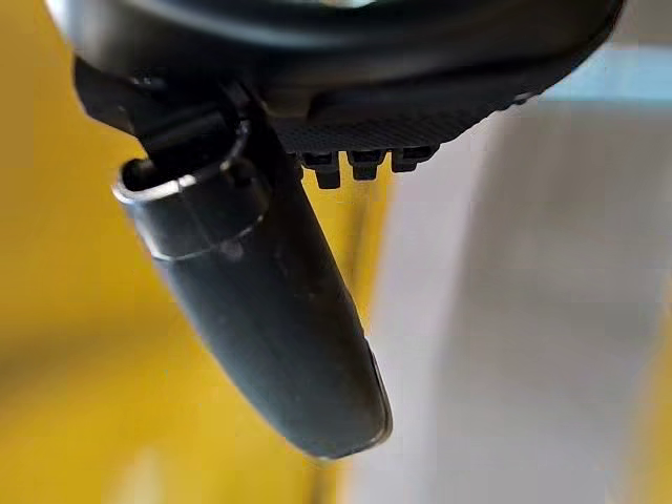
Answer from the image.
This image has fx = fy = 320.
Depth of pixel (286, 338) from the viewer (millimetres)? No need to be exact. 73 millimeters.
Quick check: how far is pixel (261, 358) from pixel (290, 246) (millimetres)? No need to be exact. The distance is about 29 millimeters.
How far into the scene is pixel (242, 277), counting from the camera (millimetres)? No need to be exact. About 63 millimeters from the camera.
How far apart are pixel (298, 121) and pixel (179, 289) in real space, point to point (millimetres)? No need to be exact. 41 millimeters
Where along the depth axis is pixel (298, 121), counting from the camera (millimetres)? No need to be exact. That's 61 millimeters.
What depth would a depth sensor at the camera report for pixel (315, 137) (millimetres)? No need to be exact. About 69 millimeters from the camera.
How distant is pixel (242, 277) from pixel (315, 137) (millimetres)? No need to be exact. It's about 34 millimeters.
